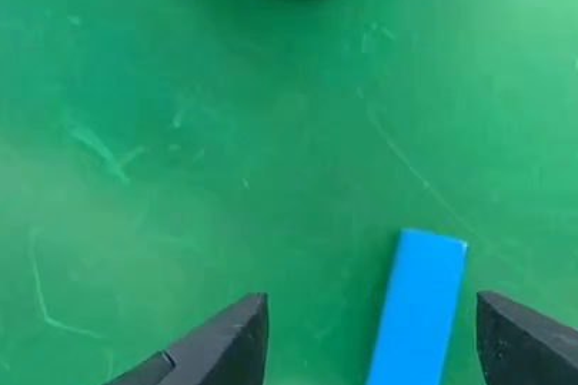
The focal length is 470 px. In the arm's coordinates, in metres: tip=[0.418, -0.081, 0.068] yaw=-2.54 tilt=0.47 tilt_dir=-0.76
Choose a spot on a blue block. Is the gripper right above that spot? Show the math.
Blue block: pixel (413, 338)
Spot straight below the gripper: (383, 304)
Error right in the picture: about 0.011 m
Error up in the picture: about -0.012 m
Picture right, in the arm's axes = (cos(yaw), sin(yaw)) = (cos(-2.54), sin(-2.54)) = (-0.824, -0.566)
Picture up, in the arm's axes = (-sin(yaw), cos(yaw)) = (0.566, -0.824)
Move = error right * picture right + error up * picture up = 0.011 * (-0.824, -0.566) + (-0.012) * (0.566, -0.824) = (-0.016, 0.004) m
New position = tip + move = (0.418, -0.081) + (-0.016, 0.004) = (0.402, -0.077) m
Distance to move = sqrt((-0.016)^2 + 0.004^2) = 0.016 m
Lined up (within 0.02 m)? 0.016 < 0.02, so yes
